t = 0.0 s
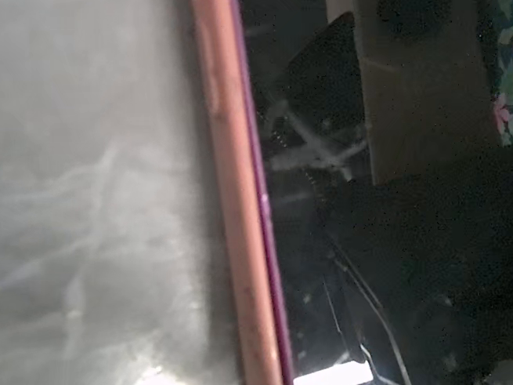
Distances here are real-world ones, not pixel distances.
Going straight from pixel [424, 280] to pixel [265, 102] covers 2 inches.
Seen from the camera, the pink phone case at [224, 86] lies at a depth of 3 inches.
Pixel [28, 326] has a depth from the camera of 3 inches.
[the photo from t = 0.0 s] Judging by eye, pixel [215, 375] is 4 inches from the camera.
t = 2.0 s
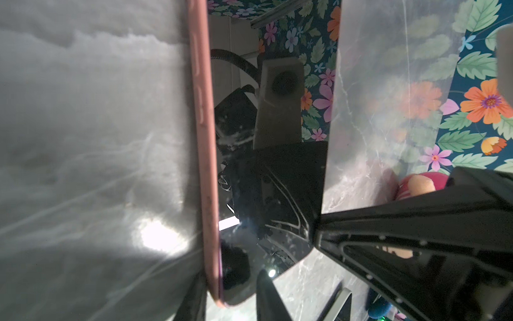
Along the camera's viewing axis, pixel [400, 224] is 4 inches out.
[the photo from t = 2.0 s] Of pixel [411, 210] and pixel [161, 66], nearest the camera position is pixel [161, 66].
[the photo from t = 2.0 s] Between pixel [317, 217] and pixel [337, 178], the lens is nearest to pixel [317, 217].
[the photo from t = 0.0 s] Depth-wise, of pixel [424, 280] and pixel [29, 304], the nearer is pixel [29, 304].
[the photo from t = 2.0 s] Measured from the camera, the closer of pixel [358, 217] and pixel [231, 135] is pixel [231, 135].
